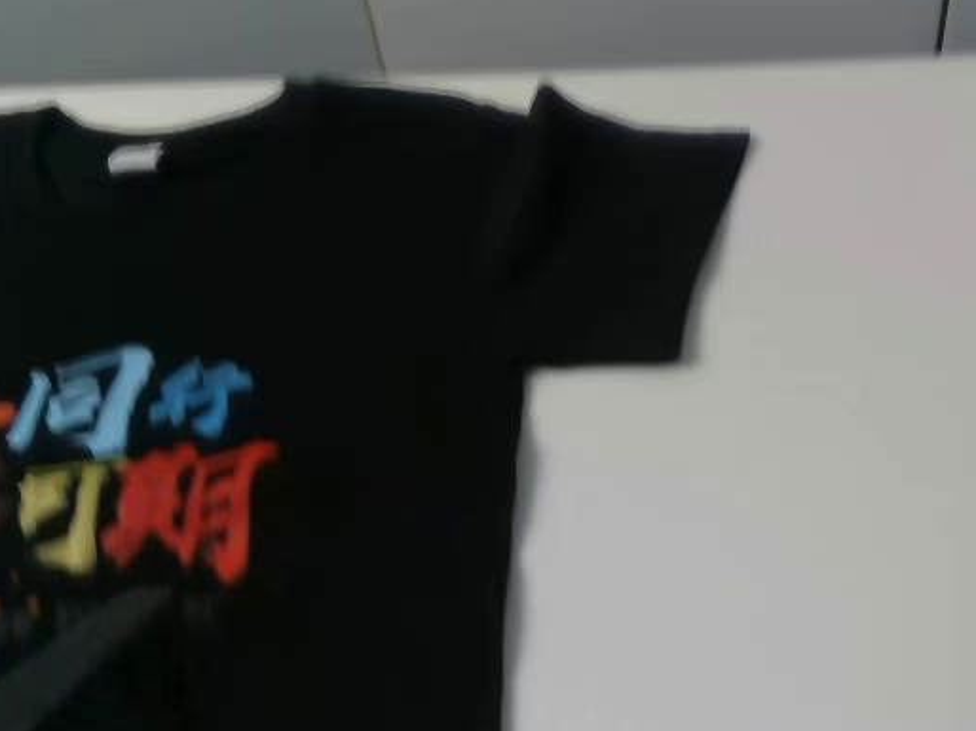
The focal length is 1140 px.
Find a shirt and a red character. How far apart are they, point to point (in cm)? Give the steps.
Shirt: at (276, 319), depth: about 55.4 cm
Red character: at (204, 519), depth: about 47.3 cm
Gap in the image plane: about 8.3 cm
Depth gap = 55.4 - 47.3 = 8.1 cm
Straight-line distance = sqrt(gap in the image plane^2 + depth gap^2) = sqrt(8.3^2 + 8.1^2) = 11.6 cm
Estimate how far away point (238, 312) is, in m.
0.559
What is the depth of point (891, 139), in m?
0.607
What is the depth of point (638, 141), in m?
0.623
